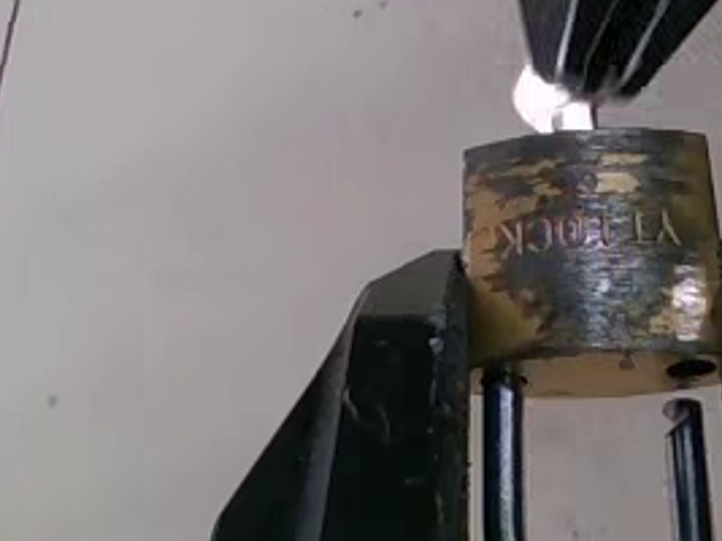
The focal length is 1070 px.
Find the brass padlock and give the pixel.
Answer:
[590, 261]

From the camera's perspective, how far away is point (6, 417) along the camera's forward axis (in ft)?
0.74

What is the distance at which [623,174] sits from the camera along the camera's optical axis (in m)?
0.09

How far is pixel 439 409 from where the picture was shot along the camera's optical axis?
0.07 m

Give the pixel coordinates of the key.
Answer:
[558, 106]

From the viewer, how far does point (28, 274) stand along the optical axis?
9.62 inches

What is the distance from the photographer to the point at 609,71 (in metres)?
0.10

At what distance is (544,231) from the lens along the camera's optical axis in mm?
90

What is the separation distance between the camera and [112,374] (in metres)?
0.22

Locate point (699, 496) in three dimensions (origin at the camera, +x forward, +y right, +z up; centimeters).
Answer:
(9.6, 3.1, -2.1)

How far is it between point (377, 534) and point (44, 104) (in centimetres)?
23.2

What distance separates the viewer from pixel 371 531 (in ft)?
0.21

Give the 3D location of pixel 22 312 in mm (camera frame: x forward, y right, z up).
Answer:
(239, -72, -9)
